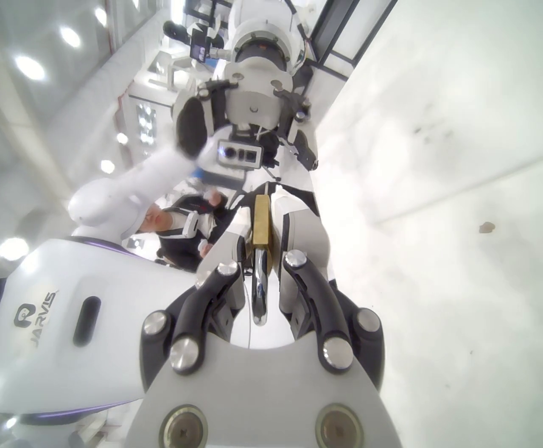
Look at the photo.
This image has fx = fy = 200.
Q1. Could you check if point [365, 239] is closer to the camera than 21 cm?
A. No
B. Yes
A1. A.

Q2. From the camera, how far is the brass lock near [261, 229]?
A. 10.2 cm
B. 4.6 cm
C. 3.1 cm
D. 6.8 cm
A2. A.

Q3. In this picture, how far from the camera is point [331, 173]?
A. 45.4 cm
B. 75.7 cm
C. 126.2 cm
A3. A.

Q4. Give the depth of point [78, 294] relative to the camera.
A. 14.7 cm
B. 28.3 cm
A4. B.

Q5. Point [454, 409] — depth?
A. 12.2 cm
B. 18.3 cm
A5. B.

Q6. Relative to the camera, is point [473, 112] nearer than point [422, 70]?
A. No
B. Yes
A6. B.

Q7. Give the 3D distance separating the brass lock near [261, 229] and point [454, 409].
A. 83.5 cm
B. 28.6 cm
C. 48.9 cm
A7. B.

